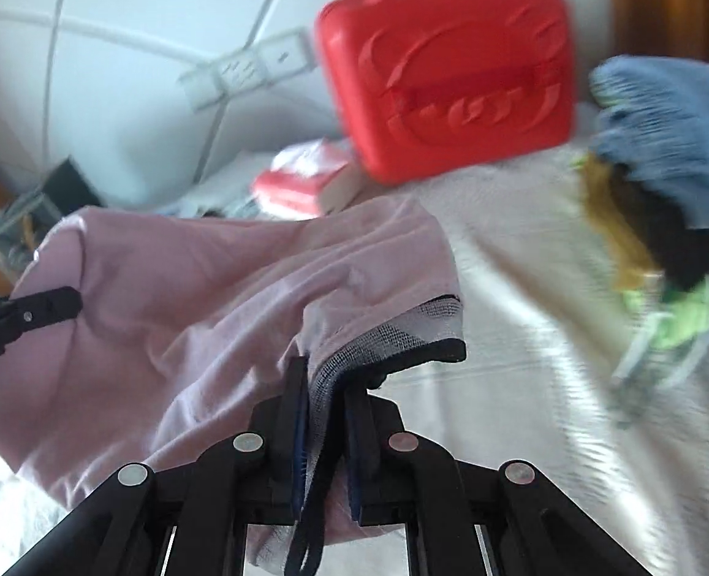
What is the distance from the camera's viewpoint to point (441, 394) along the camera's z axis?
29.6cm

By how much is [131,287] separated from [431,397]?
23.8 cm

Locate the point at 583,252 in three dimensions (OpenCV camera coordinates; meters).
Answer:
(0.235, -0.033, 0.334)

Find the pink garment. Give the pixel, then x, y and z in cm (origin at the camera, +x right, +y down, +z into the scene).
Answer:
(187, 299), at (-7.3, 0.6, 15.3)

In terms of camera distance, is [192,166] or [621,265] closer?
[621,265]

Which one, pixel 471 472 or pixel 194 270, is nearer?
pixel 471 472

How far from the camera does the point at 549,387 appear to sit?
0.886 feet

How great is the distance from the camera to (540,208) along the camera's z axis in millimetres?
383

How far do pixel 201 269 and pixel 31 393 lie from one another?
4.68 inches

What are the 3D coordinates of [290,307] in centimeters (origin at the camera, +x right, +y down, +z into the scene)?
(-2.1, 0.7, 12.1)

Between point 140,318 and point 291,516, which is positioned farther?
point 140,318

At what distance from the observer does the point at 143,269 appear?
0.15 meters

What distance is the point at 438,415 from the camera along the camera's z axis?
0.29m

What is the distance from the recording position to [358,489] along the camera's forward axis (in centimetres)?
6.6

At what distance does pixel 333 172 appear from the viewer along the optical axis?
437mm

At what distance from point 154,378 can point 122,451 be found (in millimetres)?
36

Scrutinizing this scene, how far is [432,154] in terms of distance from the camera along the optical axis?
0.42m

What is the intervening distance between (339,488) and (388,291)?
2.36 inches
